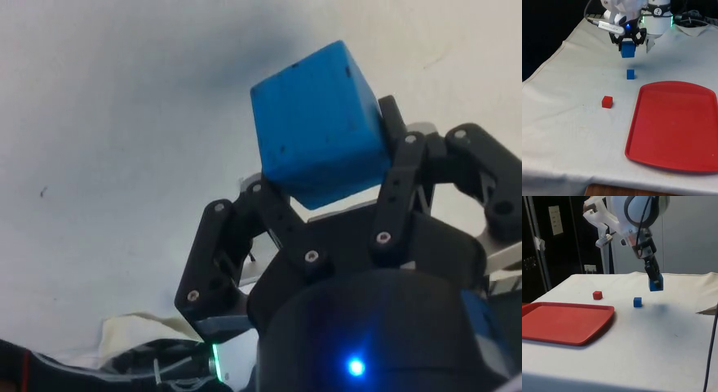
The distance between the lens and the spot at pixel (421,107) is 37 centimeters.
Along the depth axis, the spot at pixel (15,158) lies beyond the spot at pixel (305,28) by 6 centimeters.
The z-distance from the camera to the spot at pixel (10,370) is 94 centimeters.
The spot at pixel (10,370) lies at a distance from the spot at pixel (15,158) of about 75 centimeters.
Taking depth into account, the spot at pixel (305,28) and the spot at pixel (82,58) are 13 centimeters apart.
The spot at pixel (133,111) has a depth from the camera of 32 centimeters.
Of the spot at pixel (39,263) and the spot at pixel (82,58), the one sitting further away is the spot at pixel (39,263).
